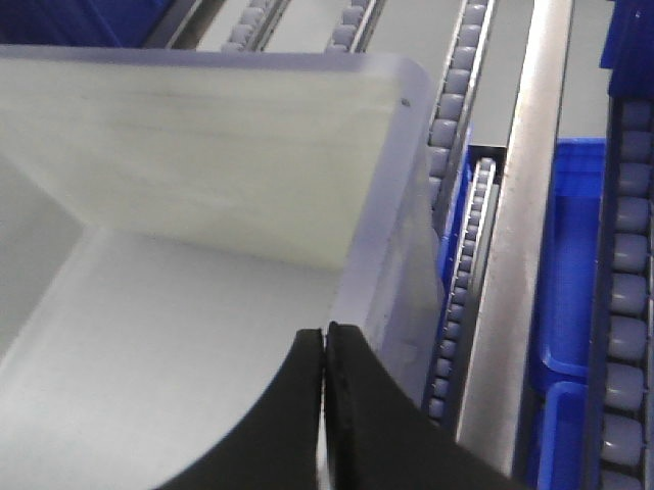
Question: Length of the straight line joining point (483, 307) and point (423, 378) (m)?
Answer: Approx. 0.07 m

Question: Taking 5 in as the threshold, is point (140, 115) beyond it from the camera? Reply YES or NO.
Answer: YES

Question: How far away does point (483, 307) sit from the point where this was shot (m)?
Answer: Approx. 0.37 m

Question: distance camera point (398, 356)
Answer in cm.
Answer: Approx. 26 cm

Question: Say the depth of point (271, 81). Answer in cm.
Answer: Approx. 26 cm

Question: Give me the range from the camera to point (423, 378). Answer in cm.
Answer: Approx. 35 cm

